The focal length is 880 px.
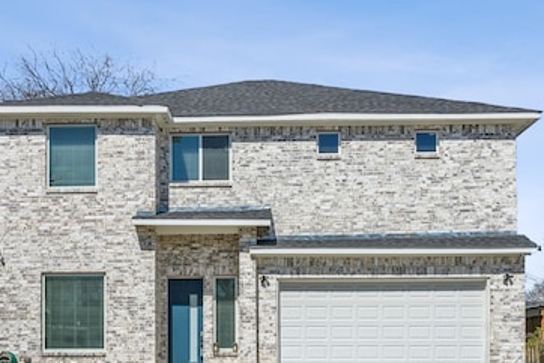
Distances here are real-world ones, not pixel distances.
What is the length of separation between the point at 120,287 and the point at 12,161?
3.50m

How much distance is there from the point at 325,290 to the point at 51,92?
20.2 meters

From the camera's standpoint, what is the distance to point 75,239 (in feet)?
59.1

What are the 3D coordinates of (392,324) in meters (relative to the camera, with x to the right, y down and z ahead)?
(2.52, 2.99, 18.37)

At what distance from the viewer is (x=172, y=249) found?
18.5 metres

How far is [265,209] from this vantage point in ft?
62.4

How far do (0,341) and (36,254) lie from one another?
194cm

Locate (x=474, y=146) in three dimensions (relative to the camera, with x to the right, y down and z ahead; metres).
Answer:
(4.39, -0.76, 19.38)

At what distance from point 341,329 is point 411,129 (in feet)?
15.2

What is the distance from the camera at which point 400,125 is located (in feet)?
63.7

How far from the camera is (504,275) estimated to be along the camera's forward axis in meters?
18.3

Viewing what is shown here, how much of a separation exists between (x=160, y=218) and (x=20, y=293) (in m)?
3.39

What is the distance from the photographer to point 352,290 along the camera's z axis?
724 inches

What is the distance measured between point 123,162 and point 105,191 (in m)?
0.70

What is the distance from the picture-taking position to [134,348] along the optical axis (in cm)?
1771

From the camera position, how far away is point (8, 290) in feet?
58.9

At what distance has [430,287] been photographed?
18393mm

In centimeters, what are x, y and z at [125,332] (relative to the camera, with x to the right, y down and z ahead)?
(-298, 307, 1775)
